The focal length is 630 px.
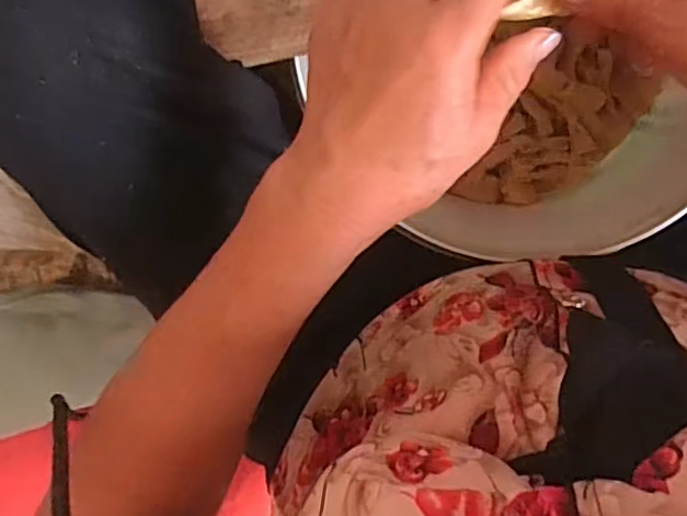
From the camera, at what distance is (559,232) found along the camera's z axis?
44.9 centimetres

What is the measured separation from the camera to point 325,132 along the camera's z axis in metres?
0.253

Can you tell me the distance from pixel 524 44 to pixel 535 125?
0.320m

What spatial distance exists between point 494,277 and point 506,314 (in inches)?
1.94

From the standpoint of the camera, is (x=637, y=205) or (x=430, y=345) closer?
(x=430, y=345)

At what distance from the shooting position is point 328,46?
0.259 m

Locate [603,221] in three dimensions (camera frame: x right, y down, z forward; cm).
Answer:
(18.7, -2.6, 44.0)

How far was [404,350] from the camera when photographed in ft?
1.140

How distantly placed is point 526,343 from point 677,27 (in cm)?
15.3

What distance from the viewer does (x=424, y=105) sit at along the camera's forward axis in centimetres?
23.7

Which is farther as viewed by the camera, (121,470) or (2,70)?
(2,70)

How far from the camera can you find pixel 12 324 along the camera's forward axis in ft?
1.408

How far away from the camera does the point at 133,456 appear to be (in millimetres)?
287

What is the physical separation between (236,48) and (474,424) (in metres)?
0.256

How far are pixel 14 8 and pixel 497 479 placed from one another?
0.308 metres

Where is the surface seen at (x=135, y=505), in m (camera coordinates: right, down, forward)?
(-0.087, 0.103, 0.288)

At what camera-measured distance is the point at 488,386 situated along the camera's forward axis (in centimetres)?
29.7

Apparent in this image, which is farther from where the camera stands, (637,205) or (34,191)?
(637,205)

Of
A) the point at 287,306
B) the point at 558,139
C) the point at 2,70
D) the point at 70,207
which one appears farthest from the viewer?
the point at 558,139

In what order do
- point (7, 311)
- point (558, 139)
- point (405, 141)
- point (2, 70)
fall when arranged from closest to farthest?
1. point (405, 141)
2. point (2, 70)
3. point (7, 311)
4. point (558, 139)

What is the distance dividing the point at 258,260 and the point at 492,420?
12.6 cm

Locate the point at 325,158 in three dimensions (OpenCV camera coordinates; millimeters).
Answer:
(-6, -40, 251)

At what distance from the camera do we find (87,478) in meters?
0.287
